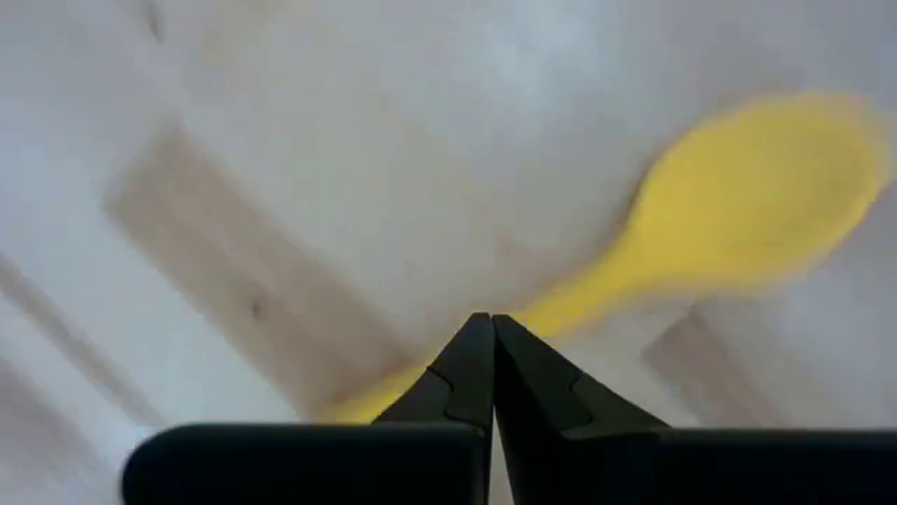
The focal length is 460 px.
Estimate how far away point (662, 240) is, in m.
0.133
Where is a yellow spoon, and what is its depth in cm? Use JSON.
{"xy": [758, 191], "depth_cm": 12.9}
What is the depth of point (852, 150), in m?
0.130
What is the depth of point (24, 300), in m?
0.149
